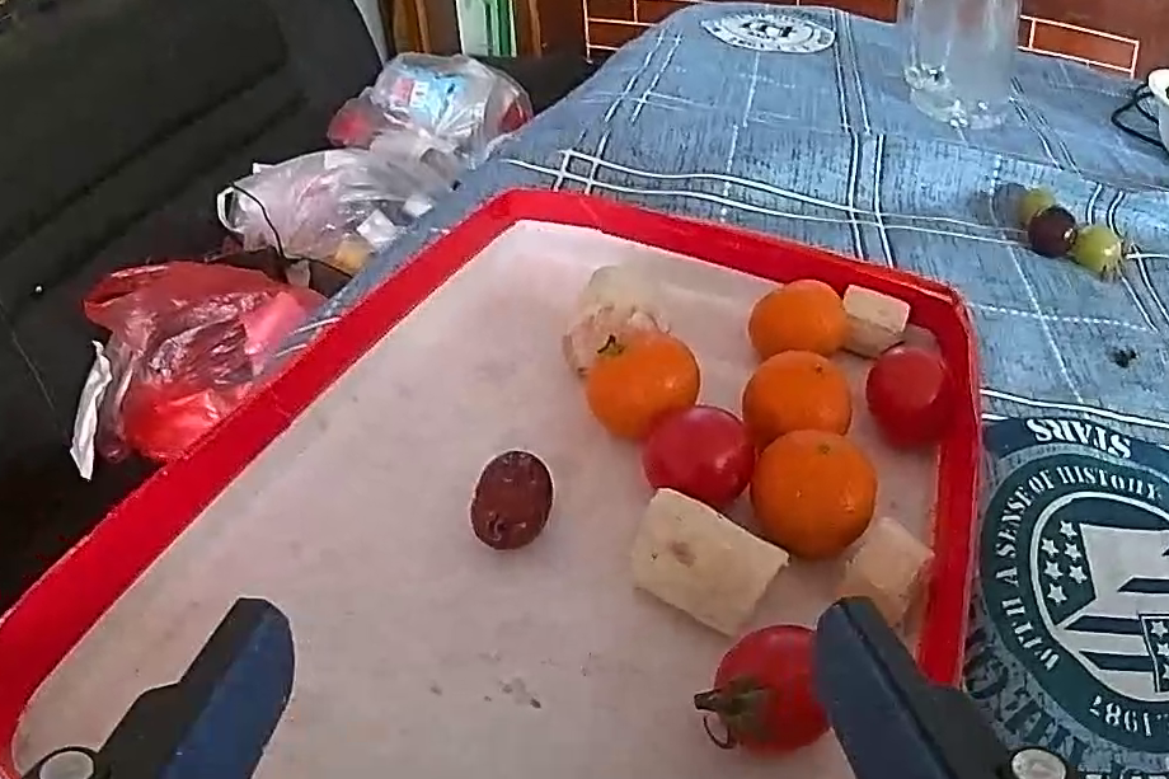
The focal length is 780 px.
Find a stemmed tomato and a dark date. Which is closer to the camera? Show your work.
Stemmed tomato: pixel (765, 689), depth ≈ 15.0 cm
Dark date: pixel (511, 501), depth ≈ 20.6 cm
Comparison: 15.0 < 20.6
Closer to the camera: stemmed tomato
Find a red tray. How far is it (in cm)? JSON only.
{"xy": [235, 441], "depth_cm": 21.7}
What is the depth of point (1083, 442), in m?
0.239
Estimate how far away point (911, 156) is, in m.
0.400
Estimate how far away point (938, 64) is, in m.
0.473
